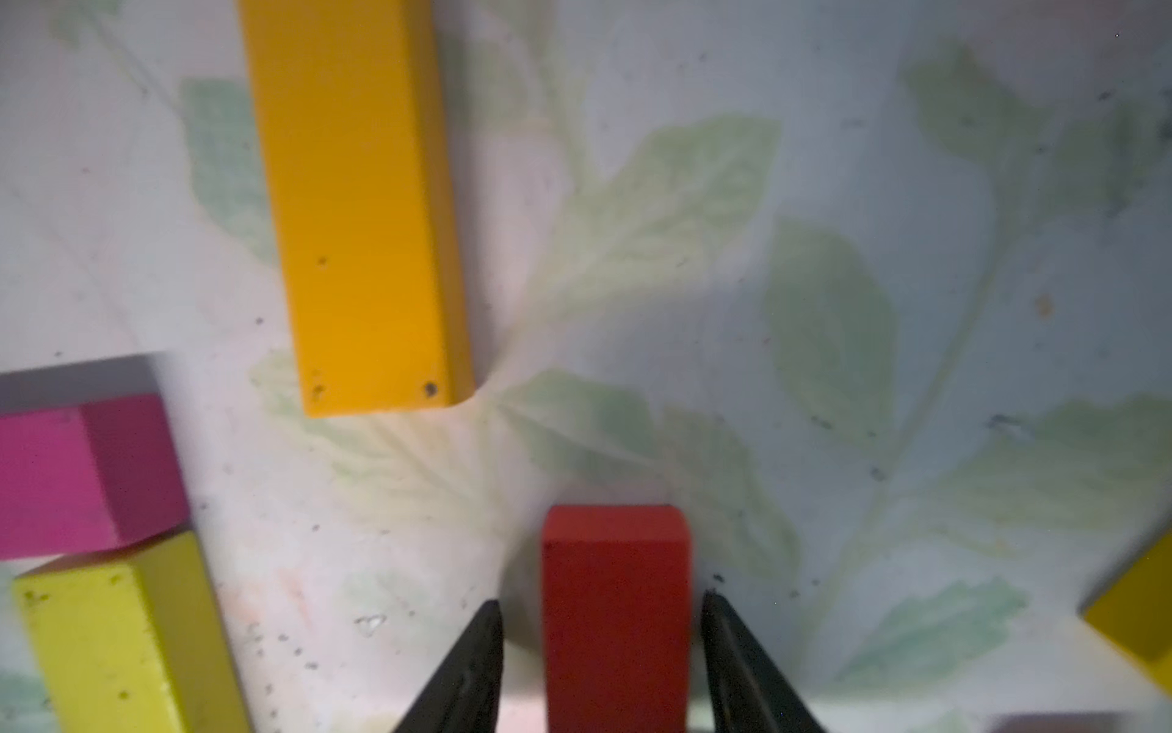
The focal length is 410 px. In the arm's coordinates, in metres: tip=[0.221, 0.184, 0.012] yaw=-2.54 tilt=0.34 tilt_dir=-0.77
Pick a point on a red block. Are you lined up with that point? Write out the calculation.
Red block: pixel (615, 609)
Spot straight below the gripper: (607, 611)
Offset right in the picture ≈ 0.003 m
Offset up in the picture ≈ 0.009 m
Picture right, in the arm's axes = (cos(yaw), sin(yaw)) = (cos(-2.54), sin(-2.54)) = (-0.824, -0.566)
Picture up, in the arm's axes = (-sin(yaw), cos(yaw)) = (0.566, -0.824)
Move = offset right × picture right + offset up × picture up = 0.003 × (-0.824, -0.566) + 0.009 × (0.566, -0.824) = (0.003, -0.009) m
Goal = tip + move = (0.221, 0.184) + (0.003, -0.009) = (0.224, 0.175) m
Length of the move = √(0.003² + (-0.009)²) = 0.009 m
Lined up (within 0.02 m)? 0.009 < 0.02, so yes
